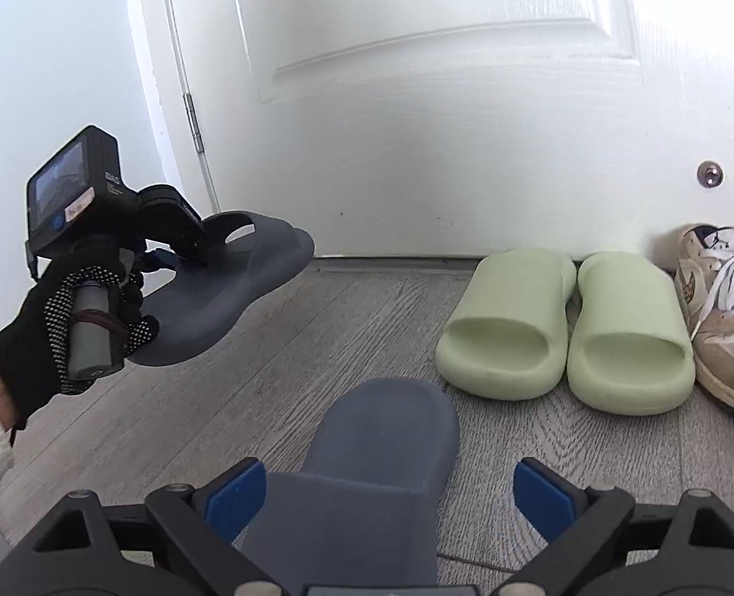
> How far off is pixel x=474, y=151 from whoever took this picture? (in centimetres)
50.8 cm
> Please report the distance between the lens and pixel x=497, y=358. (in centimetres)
34.0 cm
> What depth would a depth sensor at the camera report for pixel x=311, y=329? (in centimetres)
51.2 cm
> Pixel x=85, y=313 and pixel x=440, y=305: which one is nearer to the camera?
pixel x=85, y=313
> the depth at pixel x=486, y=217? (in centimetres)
53.9 cm
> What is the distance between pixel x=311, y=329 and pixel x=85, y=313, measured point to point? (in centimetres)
29.8 cm
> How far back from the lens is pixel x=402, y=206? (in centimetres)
58.6 cm
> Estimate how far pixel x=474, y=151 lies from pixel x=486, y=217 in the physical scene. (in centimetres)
8.5 cm
